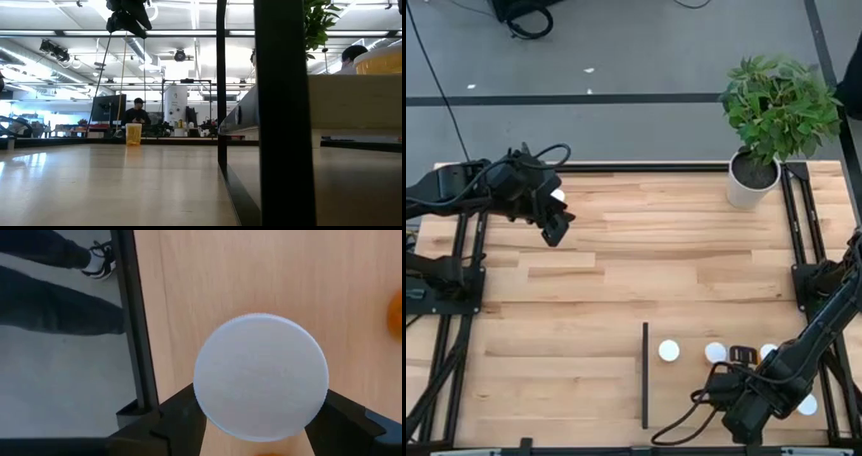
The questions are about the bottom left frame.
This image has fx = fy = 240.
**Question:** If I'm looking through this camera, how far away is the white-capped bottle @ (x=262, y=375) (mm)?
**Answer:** 76

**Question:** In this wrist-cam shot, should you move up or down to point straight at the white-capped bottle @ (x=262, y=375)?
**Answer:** up

